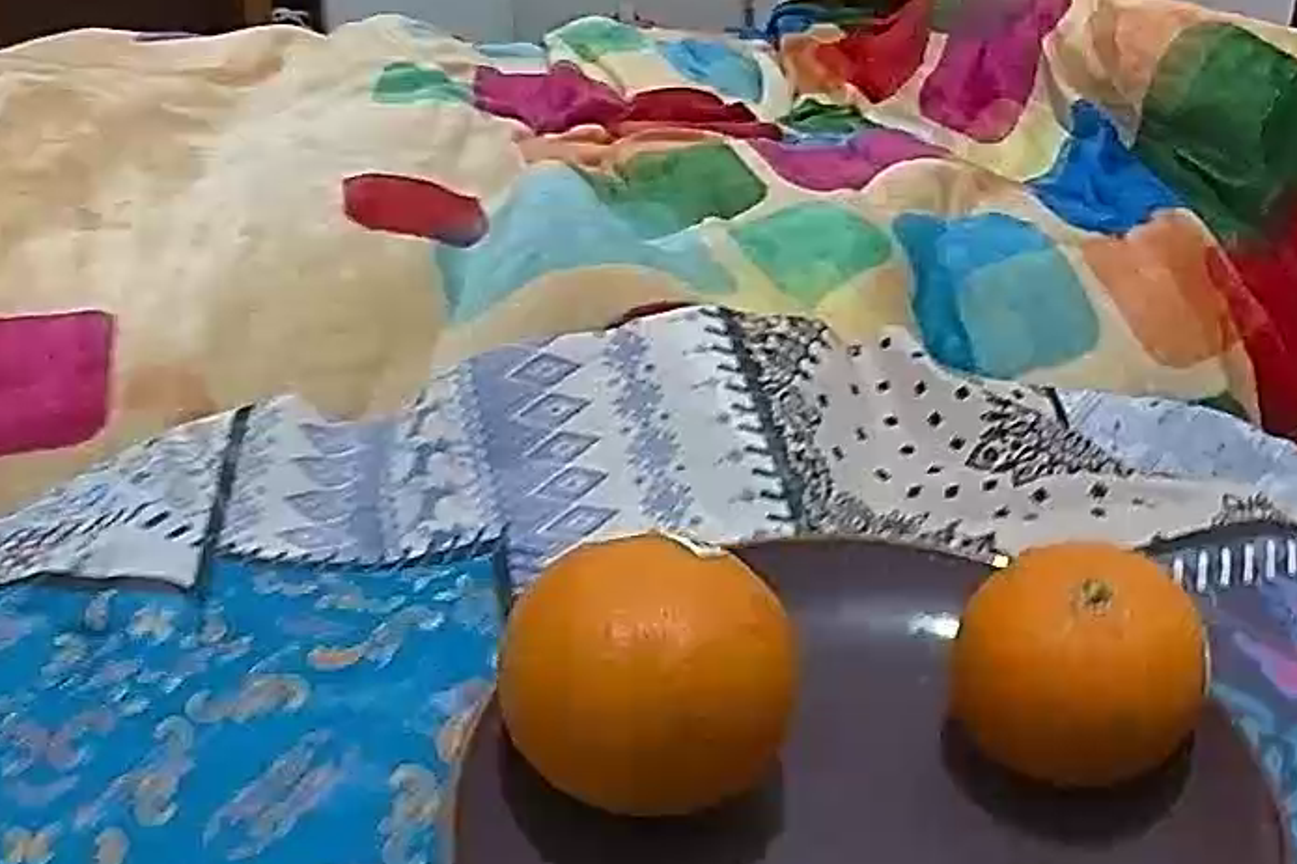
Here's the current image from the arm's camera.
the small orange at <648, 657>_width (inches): 2.5
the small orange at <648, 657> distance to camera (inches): 9.3
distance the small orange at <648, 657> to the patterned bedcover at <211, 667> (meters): 0.136
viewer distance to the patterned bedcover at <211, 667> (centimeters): 30.3
